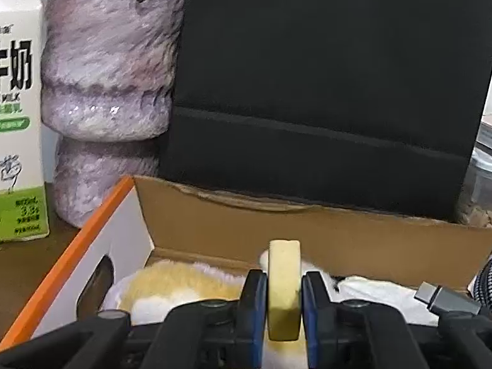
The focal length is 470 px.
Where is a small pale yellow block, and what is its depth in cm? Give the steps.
Location: (286, 253)
Edge pixels: (284, 240), (284, 340)
Size in pixels = 340 - 240 = 100 px
Physical size ~ 3.0 cm
Distance = focal length * physical size / size in pixels = 470 * 3.0 / 100 = 14.1 cm
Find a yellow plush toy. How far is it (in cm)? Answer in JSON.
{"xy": [166, 285], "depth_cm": 20.5}
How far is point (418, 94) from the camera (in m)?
0.367
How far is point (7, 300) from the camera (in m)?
0.292
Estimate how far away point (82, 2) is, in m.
0.320
